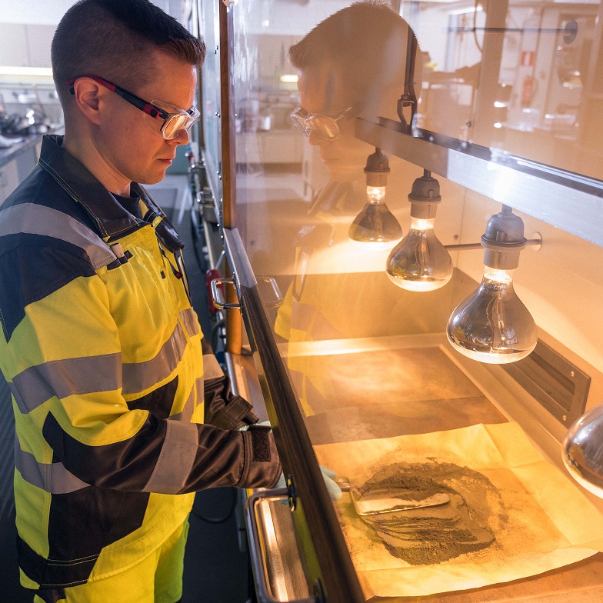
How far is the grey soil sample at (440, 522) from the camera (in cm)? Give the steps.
Endpoints: (361, 517), (505, 516)
Actual size ≈ 25.1 cm
Size in pixels = √((505 - 361)² + (517 - 516)²) = 144 px
Focal length ≈ 580 px
Depth = focal length × actual size / size in pixels = 580 × 25.1 / 144 = 101.1 cm
